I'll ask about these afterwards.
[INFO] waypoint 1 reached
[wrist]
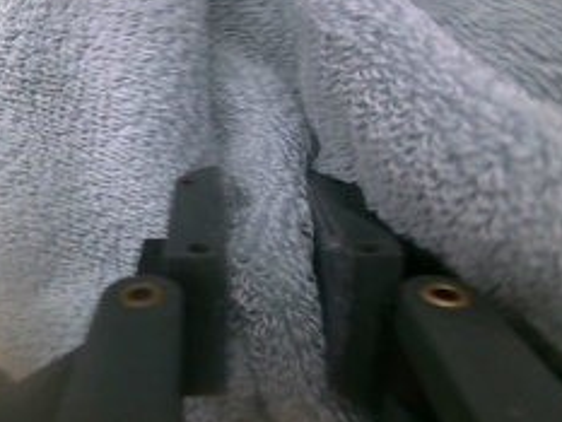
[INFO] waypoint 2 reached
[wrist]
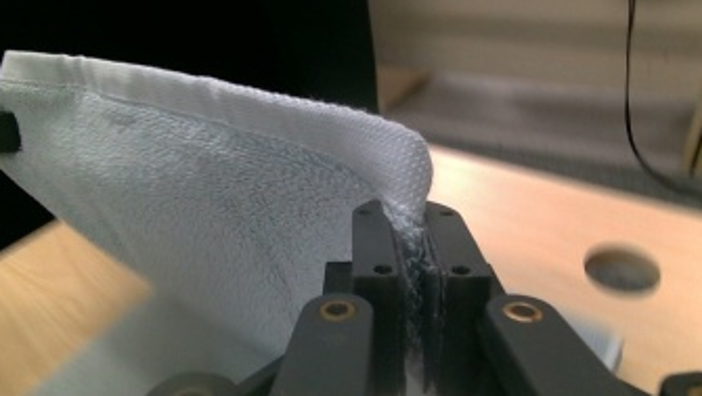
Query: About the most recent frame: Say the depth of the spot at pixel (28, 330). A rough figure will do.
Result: 16 inches
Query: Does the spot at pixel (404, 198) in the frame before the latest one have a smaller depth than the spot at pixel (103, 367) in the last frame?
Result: yes
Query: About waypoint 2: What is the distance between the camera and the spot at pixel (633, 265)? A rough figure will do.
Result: 13 inches
